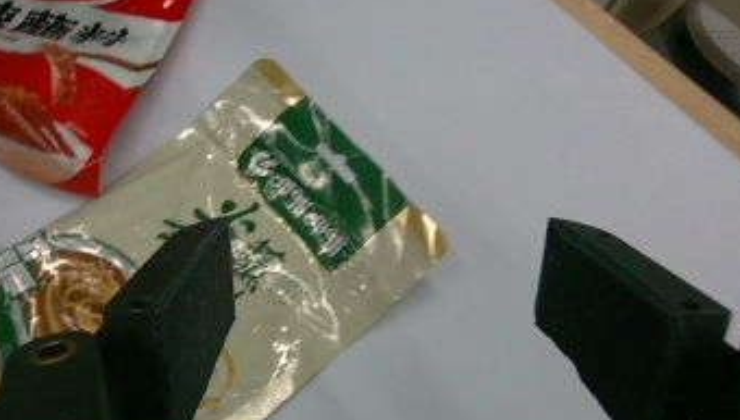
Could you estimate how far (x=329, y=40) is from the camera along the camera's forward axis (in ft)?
0.983

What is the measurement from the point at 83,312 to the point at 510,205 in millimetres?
209

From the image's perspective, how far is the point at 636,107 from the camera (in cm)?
34.5

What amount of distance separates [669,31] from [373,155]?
6.199 ft

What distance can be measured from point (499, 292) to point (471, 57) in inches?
6.87

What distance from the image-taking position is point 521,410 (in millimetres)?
201

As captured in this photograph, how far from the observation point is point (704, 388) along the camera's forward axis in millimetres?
73

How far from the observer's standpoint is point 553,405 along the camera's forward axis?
0.206 m

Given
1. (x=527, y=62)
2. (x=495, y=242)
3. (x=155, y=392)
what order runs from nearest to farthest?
(x=155, y=392), (x=495, y=242), (x=527, y=62)

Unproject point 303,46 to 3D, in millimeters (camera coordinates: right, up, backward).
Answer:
(-41, 100, -290)

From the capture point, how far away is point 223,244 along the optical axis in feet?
0.312

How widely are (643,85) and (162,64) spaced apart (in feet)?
1.100

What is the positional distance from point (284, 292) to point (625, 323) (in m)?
0.143

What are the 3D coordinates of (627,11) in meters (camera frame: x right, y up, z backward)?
(0.725, 0.559, -1.374)

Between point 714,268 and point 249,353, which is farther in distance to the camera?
point 714,268

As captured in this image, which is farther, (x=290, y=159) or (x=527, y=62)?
(x=527, y=62)

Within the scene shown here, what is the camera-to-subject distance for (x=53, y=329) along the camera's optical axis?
0.501ft

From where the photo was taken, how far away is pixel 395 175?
25.3 centimetres

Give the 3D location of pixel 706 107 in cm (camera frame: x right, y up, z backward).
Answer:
(27.8, 8.5, -40.6)

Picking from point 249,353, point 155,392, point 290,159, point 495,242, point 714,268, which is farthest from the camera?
point 714,268

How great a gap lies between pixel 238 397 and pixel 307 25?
9.07 inches

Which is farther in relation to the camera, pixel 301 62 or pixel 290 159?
pixel 301 62

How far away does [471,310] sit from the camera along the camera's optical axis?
22.1 cm
